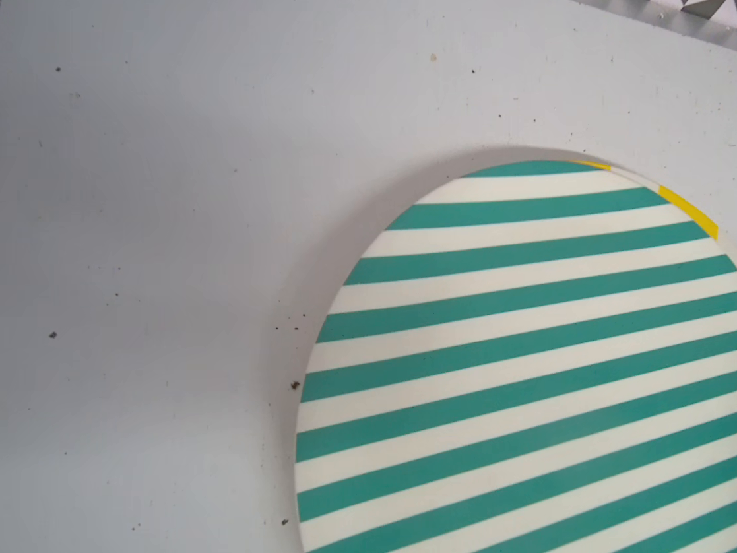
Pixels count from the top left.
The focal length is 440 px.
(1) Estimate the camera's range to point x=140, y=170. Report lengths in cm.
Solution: 22.8 cm
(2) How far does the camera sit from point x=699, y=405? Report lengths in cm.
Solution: 20.6 cm
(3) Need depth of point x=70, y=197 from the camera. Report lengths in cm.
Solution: 22.1 cm
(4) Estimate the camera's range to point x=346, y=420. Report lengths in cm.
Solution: 18.7 cm
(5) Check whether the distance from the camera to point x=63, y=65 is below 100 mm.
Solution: no
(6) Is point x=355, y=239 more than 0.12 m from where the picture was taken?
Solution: yes
